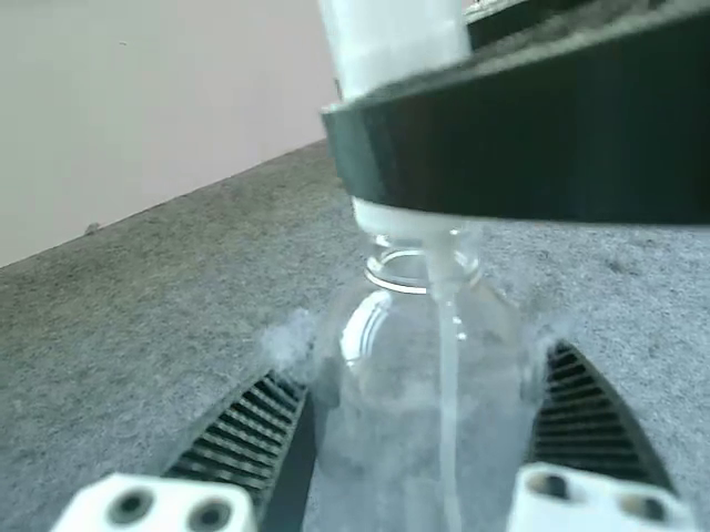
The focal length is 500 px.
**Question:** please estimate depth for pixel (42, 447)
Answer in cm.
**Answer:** Its depth is about 26.8 centimeters.

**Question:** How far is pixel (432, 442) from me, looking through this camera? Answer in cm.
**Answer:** I'd say 10.8 centimeters.

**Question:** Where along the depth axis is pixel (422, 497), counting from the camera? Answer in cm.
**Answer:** I'd estimate 11.1 centimeters.

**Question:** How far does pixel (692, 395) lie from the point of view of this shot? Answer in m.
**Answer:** I'd estimate 0.270 meters.

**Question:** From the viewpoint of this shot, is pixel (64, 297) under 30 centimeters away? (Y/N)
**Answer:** N

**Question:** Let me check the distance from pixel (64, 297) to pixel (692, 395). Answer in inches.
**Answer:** I get 16.7 inches.

